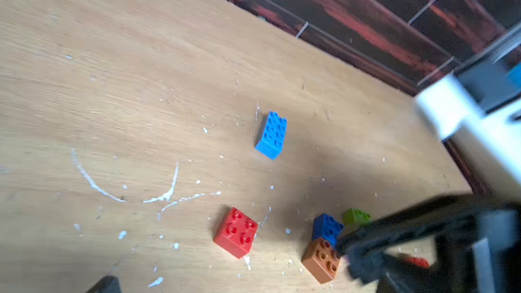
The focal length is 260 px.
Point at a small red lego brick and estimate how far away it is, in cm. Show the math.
Location: (234, 237)
Opposite edges: (221, 222), (251, 244)
Size in pixels = √((251 − 221)² + (244 − 222)²) = 37 px
True size ≈ 3.4 cm
Distance = focal length × true size / size in pixels = 260 × 3.4 / 37 = 23.9 cm
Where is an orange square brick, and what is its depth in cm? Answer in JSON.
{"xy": [320, 260], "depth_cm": 27.9}
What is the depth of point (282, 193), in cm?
33.6
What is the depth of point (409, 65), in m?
0.753
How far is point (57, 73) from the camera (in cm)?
26.9
